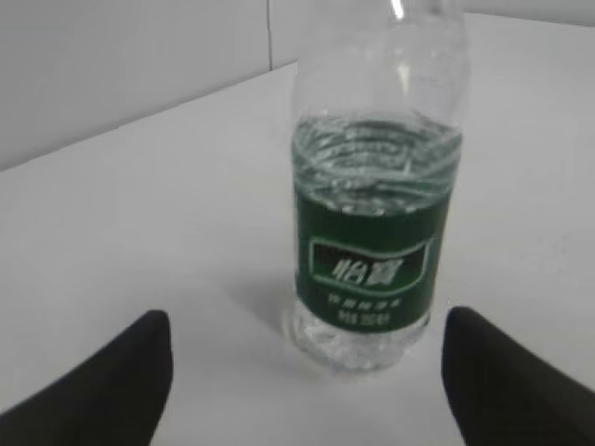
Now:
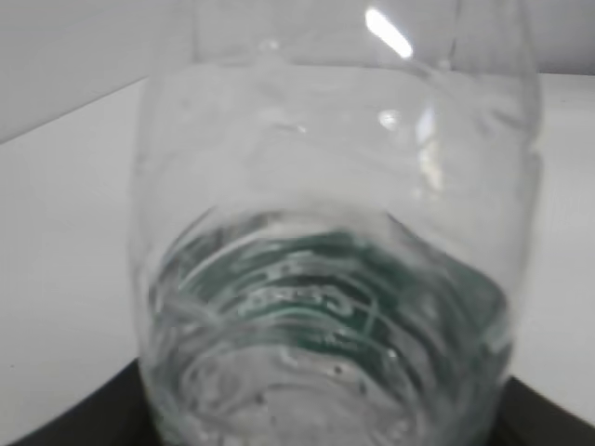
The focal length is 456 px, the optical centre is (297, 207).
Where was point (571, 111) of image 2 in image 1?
out of view
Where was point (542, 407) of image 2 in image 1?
on the gripper
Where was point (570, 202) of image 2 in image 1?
out of view
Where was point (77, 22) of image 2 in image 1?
out of view
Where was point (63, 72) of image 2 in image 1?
[342, 16]
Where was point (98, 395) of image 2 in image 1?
on the gripper
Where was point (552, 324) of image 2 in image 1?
out of view
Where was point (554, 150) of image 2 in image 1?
out of view
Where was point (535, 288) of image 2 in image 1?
out of view
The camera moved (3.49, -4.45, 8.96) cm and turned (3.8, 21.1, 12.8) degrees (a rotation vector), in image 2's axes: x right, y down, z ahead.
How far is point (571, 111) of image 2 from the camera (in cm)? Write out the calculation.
Same point in image 1: out of view, so can't triangulate
Estimated depth ≈ 46.0 cm
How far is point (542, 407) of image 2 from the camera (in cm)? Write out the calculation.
Same point in image 1: it moves with the camera, so can't triangulate
Estimated depth ≈ 7.5 cm
